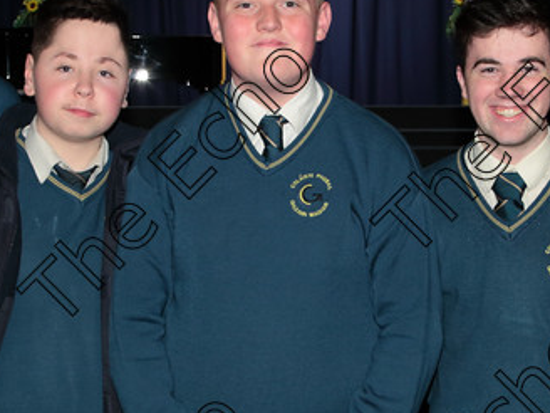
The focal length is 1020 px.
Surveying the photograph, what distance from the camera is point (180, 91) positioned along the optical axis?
7853mm

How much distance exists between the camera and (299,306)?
1463mm

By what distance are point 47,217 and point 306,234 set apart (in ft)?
1.36

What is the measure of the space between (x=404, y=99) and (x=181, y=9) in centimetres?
211

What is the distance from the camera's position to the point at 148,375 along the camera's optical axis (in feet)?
4.77

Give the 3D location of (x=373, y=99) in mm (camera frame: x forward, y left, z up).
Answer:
(8980, -873, 946)

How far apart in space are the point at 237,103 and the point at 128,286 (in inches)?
12.6

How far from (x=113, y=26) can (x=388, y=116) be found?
209 inches

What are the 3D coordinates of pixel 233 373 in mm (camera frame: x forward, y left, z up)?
(1459, 58, -238)

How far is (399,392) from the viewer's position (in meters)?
1.41

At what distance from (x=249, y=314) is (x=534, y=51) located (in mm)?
596

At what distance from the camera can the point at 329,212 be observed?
4.89 feet

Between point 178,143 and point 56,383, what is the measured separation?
1.33ft

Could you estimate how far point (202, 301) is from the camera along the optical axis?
148 centimetres

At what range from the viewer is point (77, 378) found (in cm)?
155

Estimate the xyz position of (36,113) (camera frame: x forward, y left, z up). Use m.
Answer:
(1.67, 0.39, 0.15)

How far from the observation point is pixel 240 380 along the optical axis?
1456 millimetres

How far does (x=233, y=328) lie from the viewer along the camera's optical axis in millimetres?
1469
